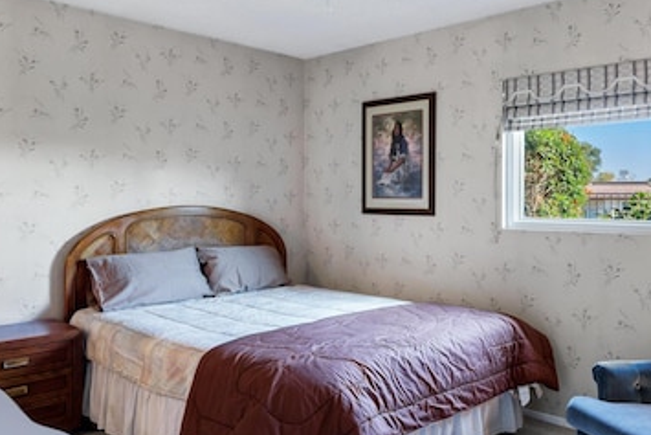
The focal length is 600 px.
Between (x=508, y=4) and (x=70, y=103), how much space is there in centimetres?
275

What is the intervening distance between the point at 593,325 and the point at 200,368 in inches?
82.4

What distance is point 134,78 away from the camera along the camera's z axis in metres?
4.17

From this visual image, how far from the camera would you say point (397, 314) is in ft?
11.0

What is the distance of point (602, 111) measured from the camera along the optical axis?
321 cm

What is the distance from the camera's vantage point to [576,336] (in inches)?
130

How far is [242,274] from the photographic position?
433cm

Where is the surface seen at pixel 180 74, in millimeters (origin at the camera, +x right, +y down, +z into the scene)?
(-995, -1010, 4373)

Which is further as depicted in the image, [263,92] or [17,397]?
[263,92]

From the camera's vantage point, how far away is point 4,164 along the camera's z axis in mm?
3700

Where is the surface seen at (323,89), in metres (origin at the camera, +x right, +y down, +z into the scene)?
(0.00, -1.05, 4.93)

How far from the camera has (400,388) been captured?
2.55 m

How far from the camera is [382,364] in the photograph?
8.44ft

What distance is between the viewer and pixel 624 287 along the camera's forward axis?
10.1 ft

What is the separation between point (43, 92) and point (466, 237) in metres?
2.75

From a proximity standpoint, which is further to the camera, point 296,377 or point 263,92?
point 263,92

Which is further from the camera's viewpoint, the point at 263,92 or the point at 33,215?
the point at 263,92

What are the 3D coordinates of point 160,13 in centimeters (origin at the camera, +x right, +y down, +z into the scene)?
(-103, -130, 397)

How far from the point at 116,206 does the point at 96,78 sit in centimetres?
83

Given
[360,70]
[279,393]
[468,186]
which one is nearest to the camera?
[279,393]

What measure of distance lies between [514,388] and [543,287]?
0.67m

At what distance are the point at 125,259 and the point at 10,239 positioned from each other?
621 mm

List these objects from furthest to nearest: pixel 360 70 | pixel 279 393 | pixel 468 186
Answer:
pixel 360 70
pixel 468 186
pixel 279 393
